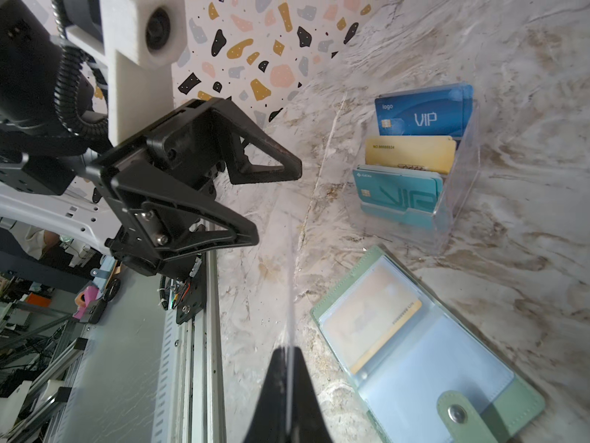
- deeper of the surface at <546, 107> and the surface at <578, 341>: The surface at <546, 107>
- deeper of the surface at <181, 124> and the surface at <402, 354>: The surface at <402, 354>
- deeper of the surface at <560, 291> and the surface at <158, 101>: The surface at <560, 291>
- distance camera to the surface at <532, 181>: 21.9 cm
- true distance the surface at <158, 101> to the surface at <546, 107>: 33.5 cm
